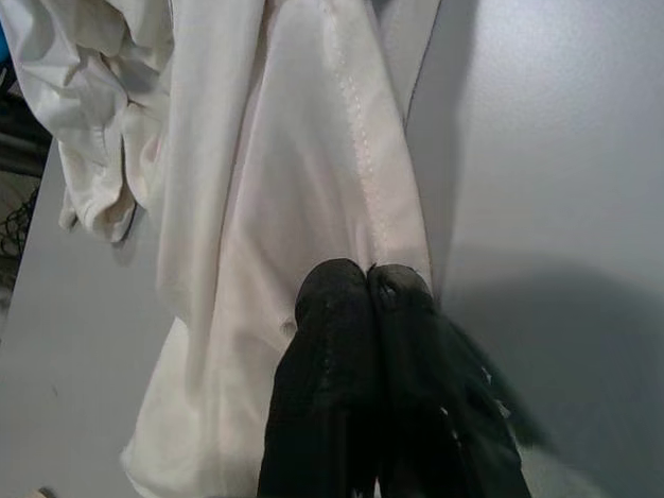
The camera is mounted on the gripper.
Seen from the camera, pixel column 38, row 76 lies at a depth of 23 cm.
From the lens, the white garment located at column 307, row 154 is about 10 cm away.
The distance from the camera to pixel column 348, row 237 is 10 cm.
